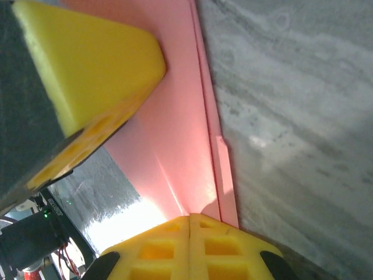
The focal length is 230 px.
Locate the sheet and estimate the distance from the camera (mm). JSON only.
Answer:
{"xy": [175, 146], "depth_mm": 91}

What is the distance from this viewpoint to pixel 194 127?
0.080m

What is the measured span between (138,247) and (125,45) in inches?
2.38

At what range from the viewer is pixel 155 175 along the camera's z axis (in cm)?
11.0

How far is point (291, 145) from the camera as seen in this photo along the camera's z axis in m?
0.058

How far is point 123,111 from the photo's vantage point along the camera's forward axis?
0.076 metres

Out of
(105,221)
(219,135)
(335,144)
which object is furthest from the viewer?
(105,221)

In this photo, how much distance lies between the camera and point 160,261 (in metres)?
0.059

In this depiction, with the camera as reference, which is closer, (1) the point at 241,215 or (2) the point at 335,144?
(2) the point at 335,144

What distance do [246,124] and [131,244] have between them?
49mm

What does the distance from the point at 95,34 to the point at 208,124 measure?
4.2 centimetres

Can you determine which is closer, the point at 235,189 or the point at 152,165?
the point at 235,189

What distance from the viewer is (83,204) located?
22.6 cm

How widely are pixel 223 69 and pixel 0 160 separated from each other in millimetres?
65

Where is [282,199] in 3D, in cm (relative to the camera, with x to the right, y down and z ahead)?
(2.7, 1.7, 6.5)

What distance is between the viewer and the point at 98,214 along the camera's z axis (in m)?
0.198

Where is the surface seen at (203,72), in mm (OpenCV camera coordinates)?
(5, -21, 70)

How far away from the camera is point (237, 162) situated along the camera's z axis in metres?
0.072
